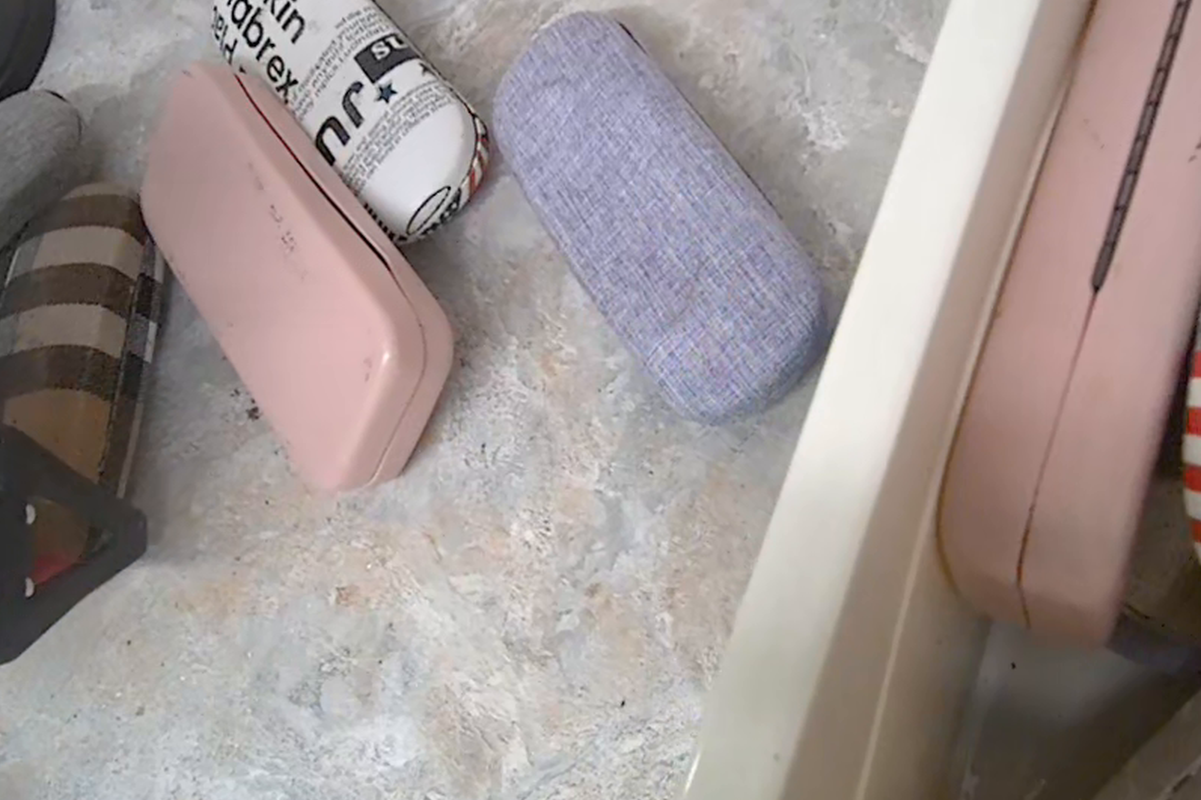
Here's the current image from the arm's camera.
Input: Hey, how wide's the grey case located at (692,267)?
A) 3 centimetres
B) 6 centimetres
C) 21 centimetres
D) 11 centimetres
Output: B
Input: Estimate depth: the grey case located at (692,267).
A) 57 centimetres
B) 18 centimetres
C) 10 centimetres
D) 32 centimetres
Output: D
Input: distance camera the pink case located at (311,299)
A) 35 centimetres
B) 23 centimetres
Output: A
